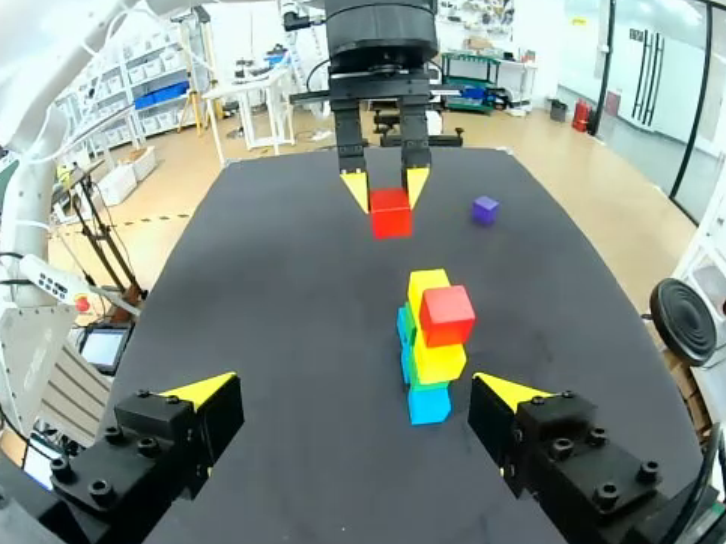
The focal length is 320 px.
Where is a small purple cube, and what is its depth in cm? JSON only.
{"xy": [486, 206], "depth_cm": 45.9}
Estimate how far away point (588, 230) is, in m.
1.76
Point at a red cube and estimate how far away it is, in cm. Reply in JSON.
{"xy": [445, 314], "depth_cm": 19.9}
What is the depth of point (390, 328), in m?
0.33
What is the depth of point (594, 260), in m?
0.40
